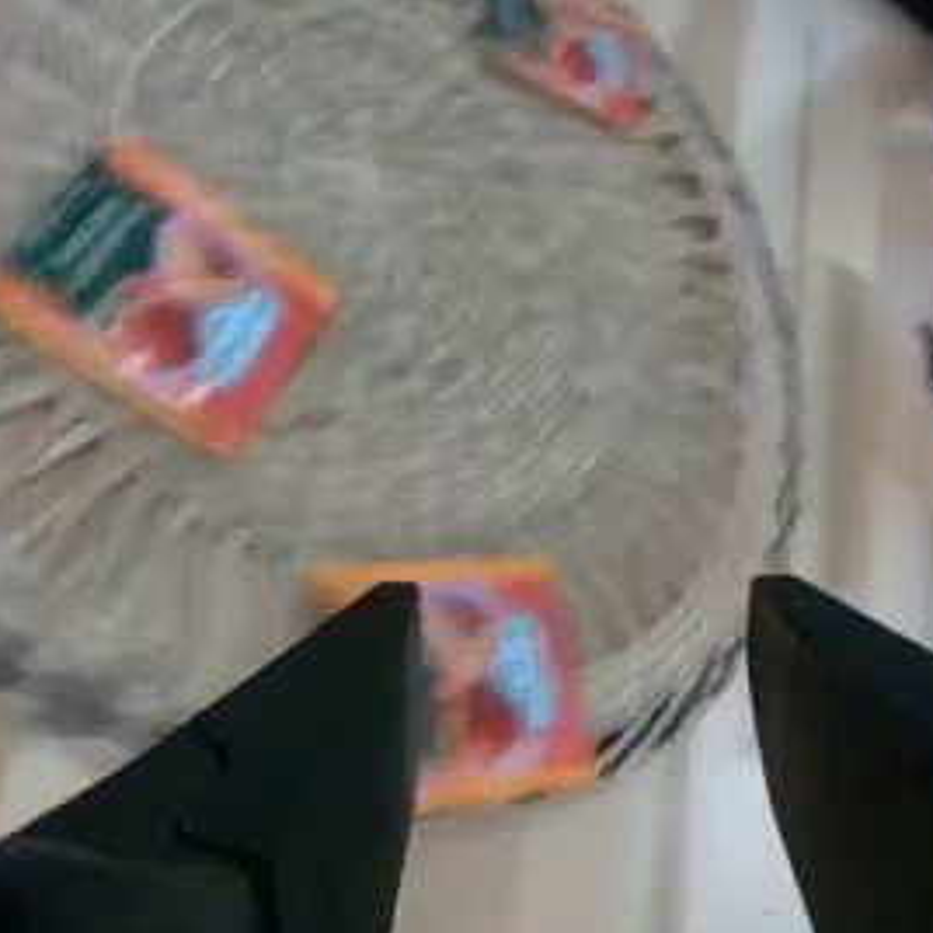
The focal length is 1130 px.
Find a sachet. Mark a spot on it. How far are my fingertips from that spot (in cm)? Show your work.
Where the fingertips would meet: at (594, 636), depth ≈ 11.0 cm
Sachet: at (482, 670), depth ≈ 30.9 cm
Forward = object depth - fingertip depth = 30.9 - 11.0 = 19.9 cm
Right of the fingertips ≈ -1.2 cm
Down from the fingertips ≈ 4.4 cm
Total distance = √(forward² + right² + down²) = √(19.9² + (-1.2)² + 4.4²) = 20.4 cm
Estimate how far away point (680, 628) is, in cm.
36.7
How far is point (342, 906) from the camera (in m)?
0.07
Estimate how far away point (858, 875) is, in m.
0.08
